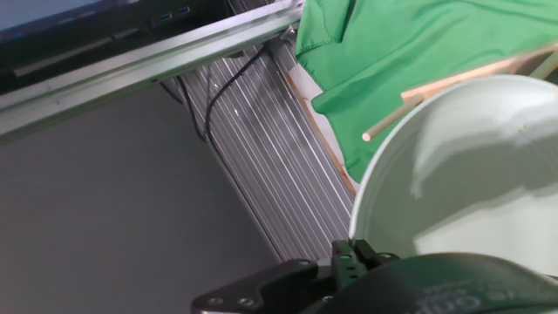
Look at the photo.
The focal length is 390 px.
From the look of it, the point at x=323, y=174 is 61.7cm from the camera.
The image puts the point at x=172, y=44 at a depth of 38.8cm.
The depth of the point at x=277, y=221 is 79.8cm.
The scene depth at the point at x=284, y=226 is 78.4cm.
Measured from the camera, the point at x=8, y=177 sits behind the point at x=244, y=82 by 17.0cm.
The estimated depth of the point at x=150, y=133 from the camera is 99.1cm.
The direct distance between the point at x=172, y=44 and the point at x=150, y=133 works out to 64.7cm.
